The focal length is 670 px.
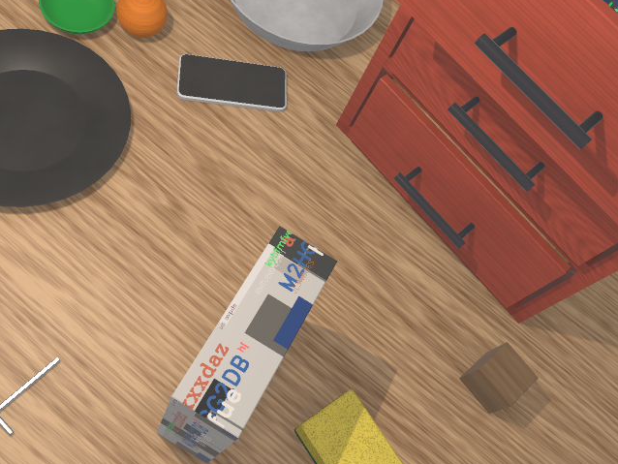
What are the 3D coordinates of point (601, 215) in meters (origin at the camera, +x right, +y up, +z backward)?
(0.277, 0.016, -0.647)

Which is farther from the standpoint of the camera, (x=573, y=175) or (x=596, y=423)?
(x=596, y=423)

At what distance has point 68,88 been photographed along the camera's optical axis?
817 mm

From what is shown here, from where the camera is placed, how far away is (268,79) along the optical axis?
89.5 centimetres

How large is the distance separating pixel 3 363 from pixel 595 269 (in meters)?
0.61

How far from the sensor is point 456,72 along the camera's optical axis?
679 mm

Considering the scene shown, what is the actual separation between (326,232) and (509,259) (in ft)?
0.71

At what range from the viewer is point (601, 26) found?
0.47m

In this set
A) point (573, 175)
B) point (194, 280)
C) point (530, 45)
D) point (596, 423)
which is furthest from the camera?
point (596, 423)

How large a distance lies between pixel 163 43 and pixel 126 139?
17.0 centimetres

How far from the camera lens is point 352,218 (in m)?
0.85

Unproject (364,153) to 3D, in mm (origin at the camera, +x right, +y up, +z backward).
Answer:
(72, 102, -871)

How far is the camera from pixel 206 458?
664mm

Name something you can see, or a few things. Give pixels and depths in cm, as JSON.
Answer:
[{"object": "sponge", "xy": [353, 453], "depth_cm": 69.8}, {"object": "bowl", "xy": [77, 4], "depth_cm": 87.0}, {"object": "plate", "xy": [17, 117], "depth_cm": 78.4}]

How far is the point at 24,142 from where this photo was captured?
774 mm

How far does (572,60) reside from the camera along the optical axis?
0.50 metres

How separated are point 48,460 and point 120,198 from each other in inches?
11.54

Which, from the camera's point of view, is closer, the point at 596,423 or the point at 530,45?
the point at 530,45
